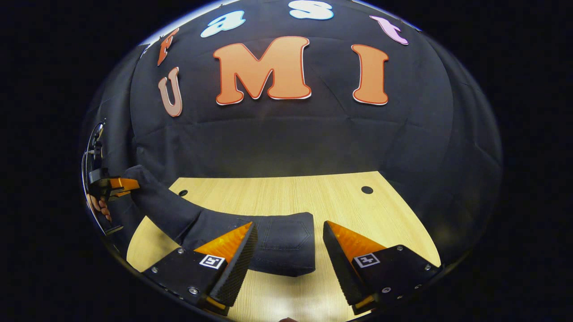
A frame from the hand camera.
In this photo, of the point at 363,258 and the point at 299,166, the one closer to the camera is the point at 363,258.
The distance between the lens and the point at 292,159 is 61.7 cm.
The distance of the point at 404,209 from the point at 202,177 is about 99.2 cm.
